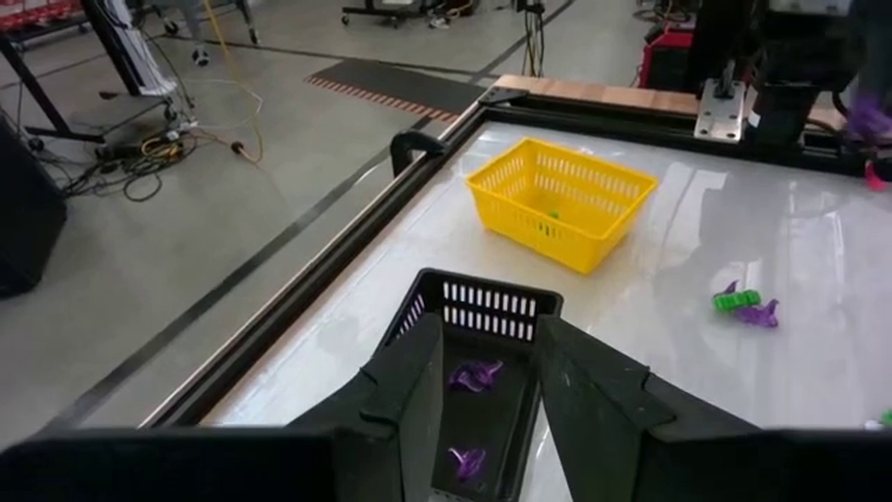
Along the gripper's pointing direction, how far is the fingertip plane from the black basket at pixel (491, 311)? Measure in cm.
About 21.9 centimetres, forward only.
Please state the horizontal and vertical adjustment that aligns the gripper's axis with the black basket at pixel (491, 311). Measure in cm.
You'd move 2.1 centimetres to the right and 10.6 centimetres down.
